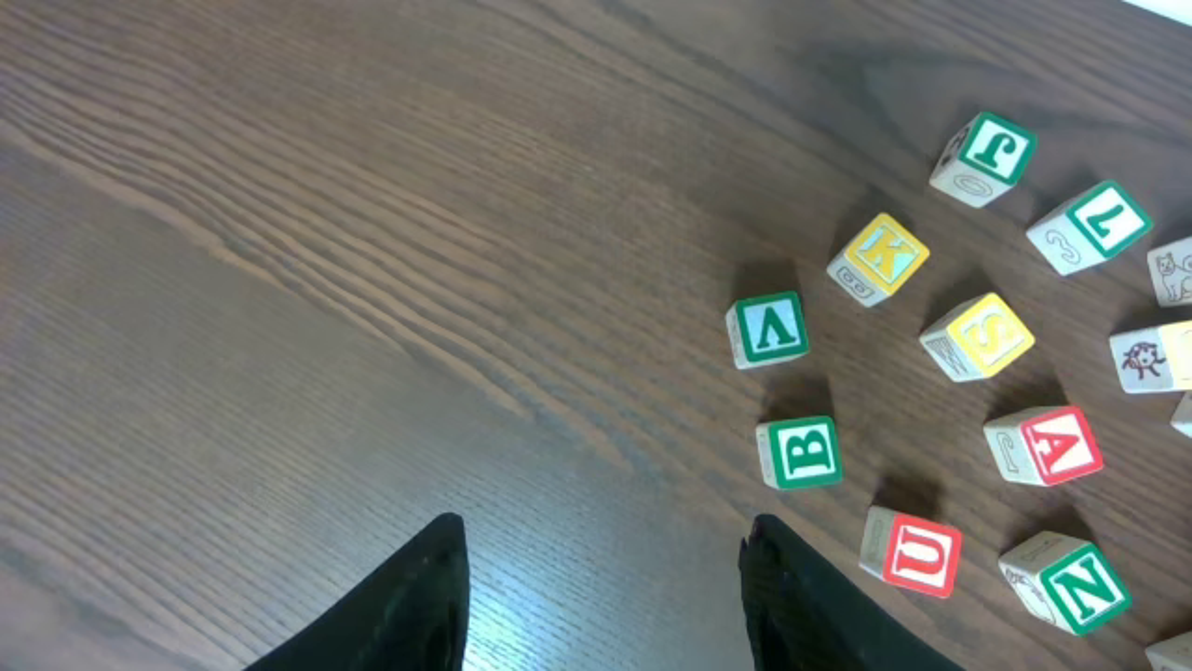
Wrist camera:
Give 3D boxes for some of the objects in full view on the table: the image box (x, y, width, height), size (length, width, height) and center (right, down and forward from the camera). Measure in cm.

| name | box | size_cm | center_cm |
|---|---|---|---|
| alphabet block | [998, 531, 134, 105] | [3.7, 3.5, 3.0] | [20.8, 11.1, 27.2] |
| alphabet block | [860, 507, 103, 91] | [3.5, 3.1, 3.0] | [14.3, 9.9, 27.8] |
| alphabet block | [983, 406, 120, 80] | [3.5, 3.3, 3.1] | [20.6, 5.1, 28.2] |
| alphabet block | [756, 418, 88, 72] | [3.5, 2.9, 3.0] | [9.5, 5.6, 28.8] |
| alphabet block | [920, 293, 116, 89] | [3.3, 3.2, 3.0] | [18.1, 0.2, 29.1] |
| alphabet block | [1026, 181, 127, 95] | [3.6, 3.3, 3.0] | [24.0, -5.1, 29.6] |
| alphabet block | [827, 214, 102, 94] | [3.3, 3.1, 3.1] | [13.8, -3.5, 30.0] |
| alphabet block | [929, 112, 108, 97] | [3.7, 3.6, 3.0] | [19.2, -8.7, 30.5] |

